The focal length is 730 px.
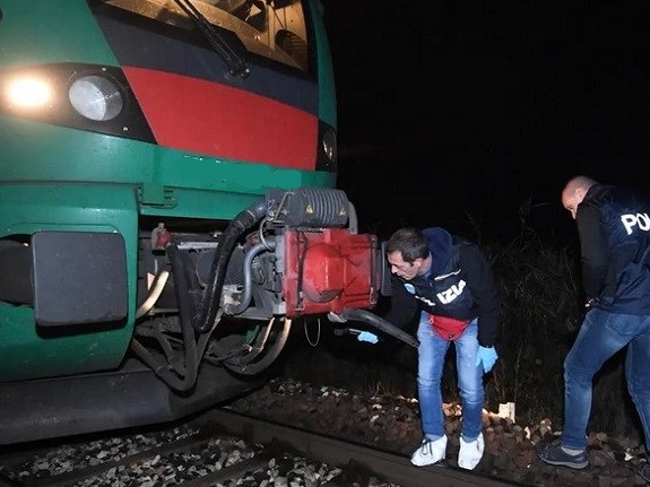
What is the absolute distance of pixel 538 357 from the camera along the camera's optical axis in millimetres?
6053

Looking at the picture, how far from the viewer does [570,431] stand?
3.90 metres

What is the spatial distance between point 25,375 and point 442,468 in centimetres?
204

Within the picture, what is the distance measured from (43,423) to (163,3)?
2176mm

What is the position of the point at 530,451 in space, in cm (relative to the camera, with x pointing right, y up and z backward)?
(117, -118, -410)

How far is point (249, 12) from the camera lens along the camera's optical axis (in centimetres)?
405

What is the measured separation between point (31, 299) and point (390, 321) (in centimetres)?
201

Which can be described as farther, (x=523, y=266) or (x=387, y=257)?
(x=523, y=266)

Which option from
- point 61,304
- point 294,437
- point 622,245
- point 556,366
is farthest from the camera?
point 556,366

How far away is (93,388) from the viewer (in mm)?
4034

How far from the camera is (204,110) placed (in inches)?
131

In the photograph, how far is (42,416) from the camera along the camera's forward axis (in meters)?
3.78

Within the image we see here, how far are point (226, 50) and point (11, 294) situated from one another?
1434 millimetres

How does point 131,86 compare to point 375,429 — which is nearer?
point 131,86

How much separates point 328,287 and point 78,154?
1.18m

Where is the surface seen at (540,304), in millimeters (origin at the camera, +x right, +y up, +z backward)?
(1958, -553, -6529)

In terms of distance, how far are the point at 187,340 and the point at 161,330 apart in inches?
21.0

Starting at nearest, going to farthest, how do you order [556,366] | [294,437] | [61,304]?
[61,304], [294,437], [556,366]

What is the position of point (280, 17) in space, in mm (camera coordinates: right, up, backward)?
(-247, 1284, -4164)

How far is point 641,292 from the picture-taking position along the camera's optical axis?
362 cm

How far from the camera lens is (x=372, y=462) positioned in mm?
3957

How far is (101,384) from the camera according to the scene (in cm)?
407

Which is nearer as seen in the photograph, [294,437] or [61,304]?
[61,304]
